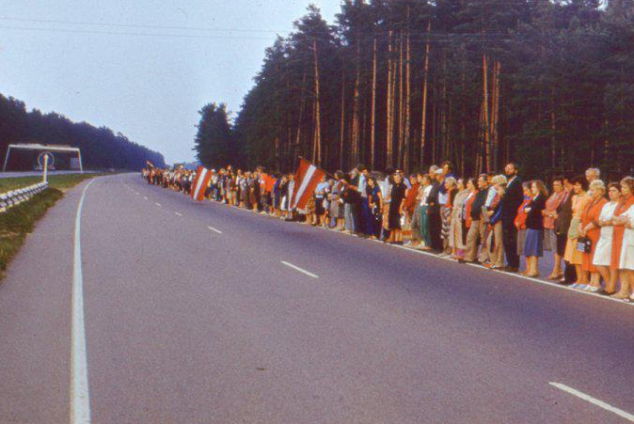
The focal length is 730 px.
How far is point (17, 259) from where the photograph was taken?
13.9 meters

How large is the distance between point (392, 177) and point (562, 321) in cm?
1179

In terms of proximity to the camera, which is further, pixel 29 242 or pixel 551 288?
pixel 29 242

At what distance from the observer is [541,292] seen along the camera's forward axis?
11143 mm

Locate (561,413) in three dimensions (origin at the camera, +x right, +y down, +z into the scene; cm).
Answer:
(175, 145, 518)

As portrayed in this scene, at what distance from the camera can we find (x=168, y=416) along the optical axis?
5.09m

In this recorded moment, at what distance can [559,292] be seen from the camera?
36.6ft

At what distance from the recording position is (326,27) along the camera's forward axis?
63706mm

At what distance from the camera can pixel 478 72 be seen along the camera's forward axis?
180 ft

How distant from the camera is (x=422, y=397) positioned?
218 inches

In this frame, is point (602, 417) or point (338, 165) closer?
point (602, 417)

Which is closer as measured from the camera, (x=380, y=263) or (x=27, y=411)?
(x=27, y=411)

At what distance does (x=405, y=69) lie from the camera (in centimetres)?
5445

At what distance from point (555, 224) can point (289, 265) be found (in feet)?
16.1

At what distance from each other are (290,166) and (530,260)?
204 feet

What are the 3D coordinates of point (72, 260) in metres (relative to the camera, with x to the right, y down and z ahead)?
(-4.62, 0.93, 13.87)

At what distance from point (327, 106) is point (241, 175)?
31.4m

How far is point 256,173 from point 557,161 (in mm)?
25015

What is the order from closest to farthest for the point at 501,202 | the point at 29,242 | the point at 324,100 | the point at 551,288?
the point at 551,288 → the point at 501,202 → the point at 29,242 → the point at 324,100

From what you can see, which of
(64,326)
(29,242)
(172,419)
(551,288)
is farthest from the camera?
(29,242)

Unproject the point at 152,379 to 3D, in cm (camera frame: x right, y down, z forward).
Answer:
(-135, 138, 602)

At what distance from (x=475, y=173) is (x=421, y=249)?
3940 centimetres

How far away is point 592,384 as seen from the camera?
5.96 metres
